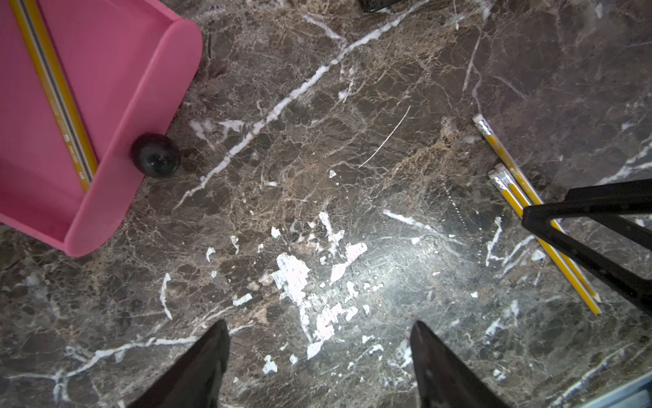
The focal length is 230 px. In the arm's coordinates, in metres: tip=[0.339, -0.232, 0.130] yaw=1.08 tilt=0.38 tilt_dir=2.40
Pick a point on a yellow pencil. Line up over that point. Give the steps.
Yellow pencil: pixel (52, 88)
Going straight down, the gripper lands at: (306, 248)
Error right in the picture ≈ -0.183 m
Error up in the picture ≈ 0.123 m
Picture right, in the arm's axes = (cos(yaw), sin(yaw)) = (cos(1.08), sin(1.08)) = (0.471, 0.882)
Picture up, in the arm's axes = (-sin(yaw), cos(yaw)) = (-0.882, 0.471)
Move = error right × picture right + error up × picture up = -0.183 × (0.471, 0.882) + 0.123 × (-0.882, 0.471) = (-0.195, -0.103) m
Goal = tip + move = (0.339, -0.232) + (-0.195, -0.103) = (0.144, -0.335) m
Length of the move = √((-0.195)² + (-0.103)²) = 0.221 m
Lined up before the move (within 0.02 m)? 0.221 ≥ 0.02, so no
